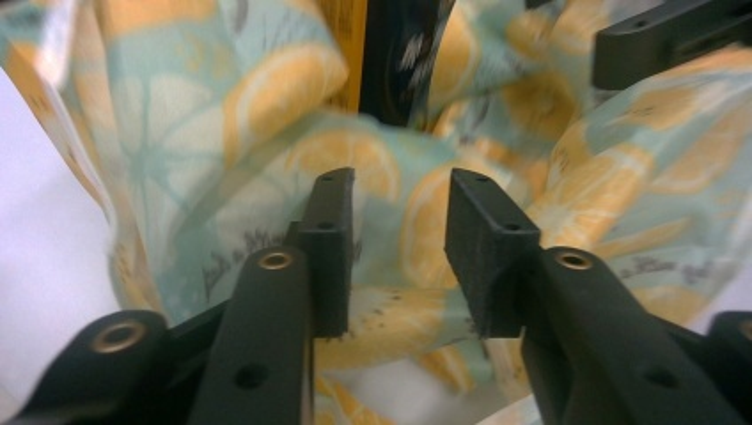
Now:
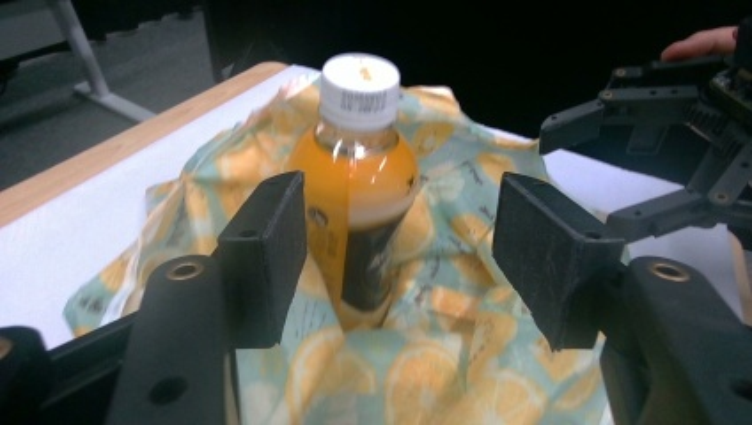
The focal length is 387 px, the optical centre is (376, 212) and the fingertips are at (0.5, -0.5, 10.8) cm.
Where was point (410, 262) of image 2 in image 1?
[450, 104]
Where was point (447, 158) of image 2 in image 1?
out of view
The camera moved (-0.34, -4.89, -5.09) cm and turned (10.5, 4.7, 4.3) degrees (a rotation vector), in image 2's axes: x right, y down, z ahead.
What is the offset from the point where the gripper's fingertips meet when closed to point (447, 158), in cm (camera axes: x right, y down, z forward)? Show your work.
In image 1: out of view, so can't triangulate
Depth by eye ≈ 27.0 cm
Right of the camera = (x - centre x) * depth / focal length = (447 - 376) * 27.0 / 387 = 5.0 cm
Down from the camera = (y - centre y) * depth / focal length = (158 - 212) * 27.0 / 387 = -3.8 cm
From the fingertips = (right, down, depth) - fingertips = (5.0, -3.8, 27.0) - (0.5, -0.5, 10.8) = (4.5, -3.3, 16.2) cm
Between the fingers? no
